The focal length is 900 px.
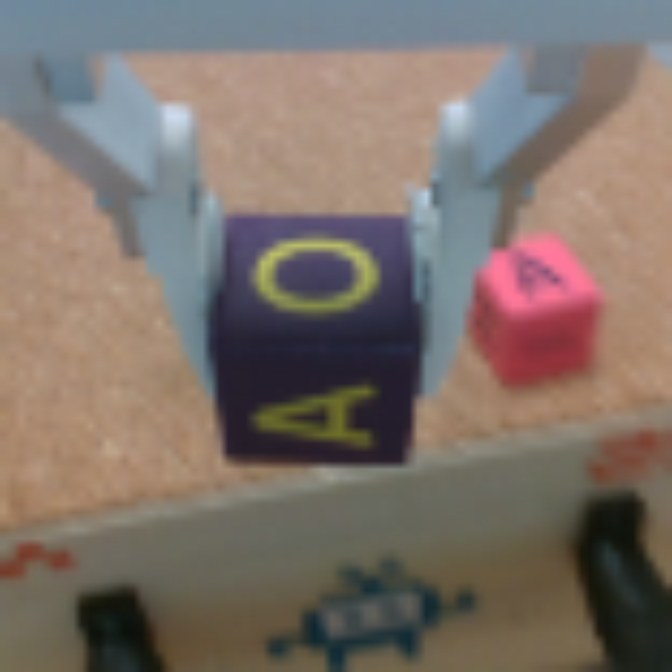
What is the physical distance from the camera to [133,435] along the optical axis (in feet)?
1.029

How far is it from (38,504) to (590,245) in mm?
233

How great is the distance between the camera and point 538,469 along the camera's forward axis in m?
0.332

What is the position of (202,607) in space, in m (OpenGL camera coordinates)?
(-0.052, -0.105, -0.352)

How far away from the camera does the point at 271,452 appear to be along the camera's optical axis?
7.52 inches

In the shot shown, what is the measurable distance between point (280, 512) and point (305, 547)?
1.10 inches

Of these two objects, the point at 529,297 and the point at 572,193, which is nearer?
the point at 529,297

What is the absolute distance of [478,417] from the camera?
0.315 metres

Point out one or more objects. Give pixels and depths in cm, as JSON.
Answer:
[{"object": "purple block", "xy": [323, 400], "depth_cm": 17.5}, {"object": "pink block", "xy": [538, 305], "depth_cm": 30.2}]

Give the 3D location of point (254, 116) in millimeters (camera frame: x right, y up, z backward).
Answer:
(-41, 110, -452)

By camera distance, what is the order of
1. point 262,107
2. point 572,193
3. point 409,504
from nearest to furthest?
1. point 409,504
2. point 572,193
3. point 262,107

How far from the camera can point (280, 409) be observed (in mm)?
178

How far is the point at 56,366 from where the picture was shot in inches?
13.30

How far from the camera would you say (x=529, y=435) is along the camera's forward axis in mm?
317

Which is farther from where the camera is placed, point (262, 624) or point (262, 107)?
point (262, 107)

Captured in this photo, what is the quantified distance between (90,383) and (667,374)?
0.208 m

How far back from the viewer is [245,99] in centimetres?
46.4

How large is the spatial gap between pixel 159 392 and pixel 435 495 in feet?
0.351
